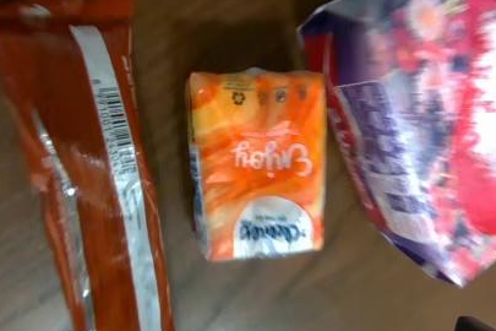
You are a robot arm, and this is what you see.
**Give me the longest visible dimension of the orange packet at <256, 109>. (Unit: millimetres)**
74 mm

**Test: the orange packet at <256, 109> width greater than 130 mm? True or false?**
False

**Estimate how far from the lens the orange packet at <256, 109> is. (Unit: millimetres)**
146 mm

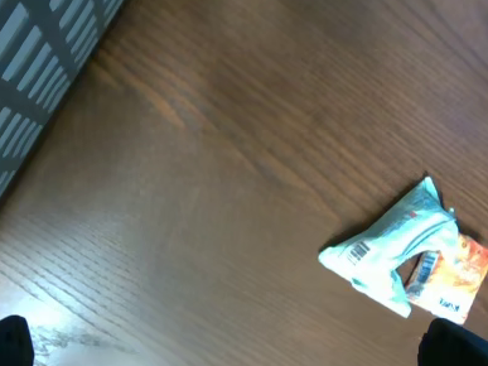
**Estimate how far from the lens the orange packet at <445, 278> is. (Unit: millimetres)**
362 mm

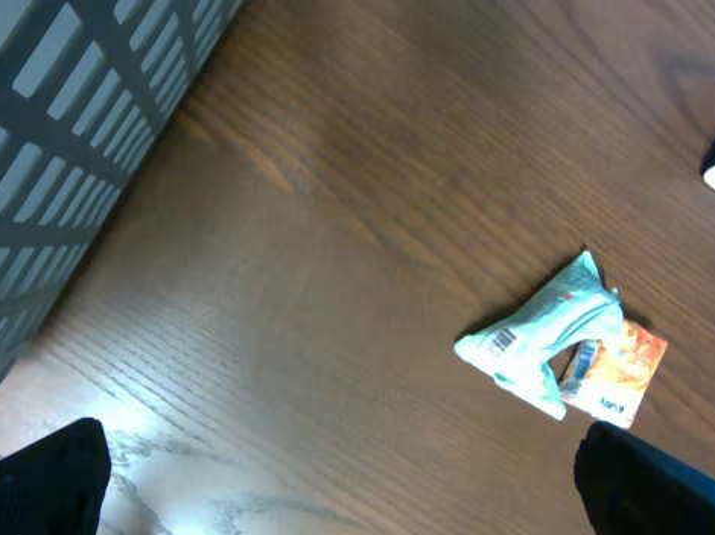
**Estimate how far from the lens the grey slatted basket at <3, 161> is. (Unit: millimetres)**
144 mm

